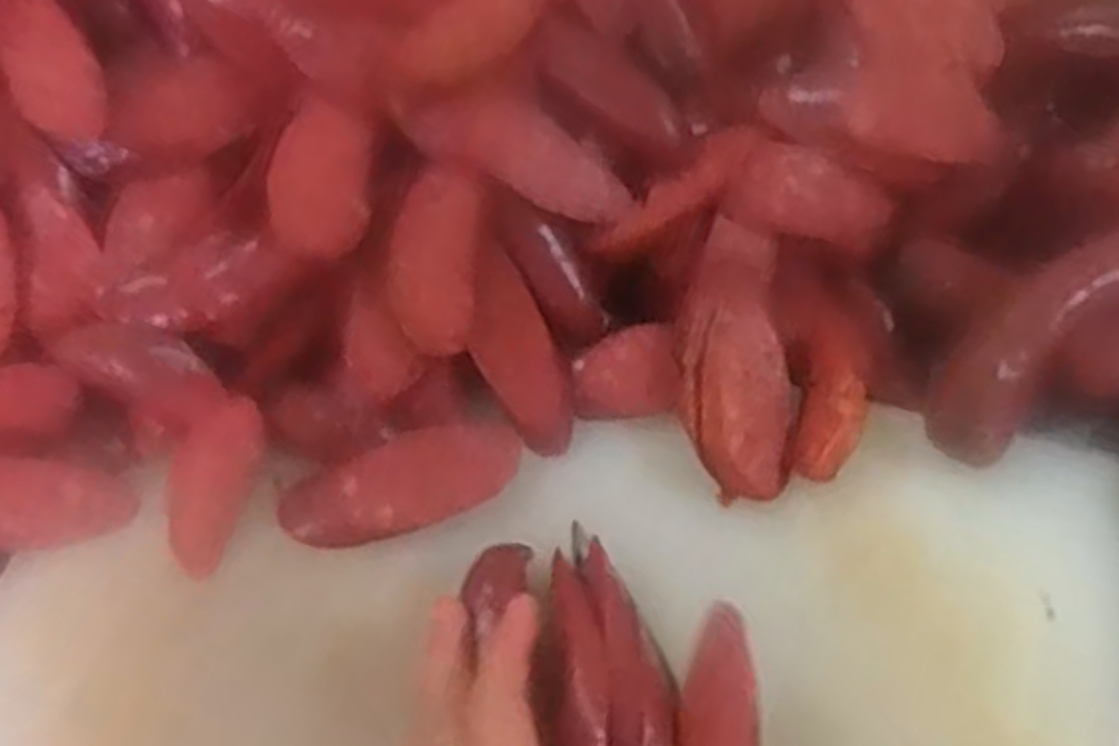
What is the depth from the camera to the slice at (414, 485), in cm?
45.9
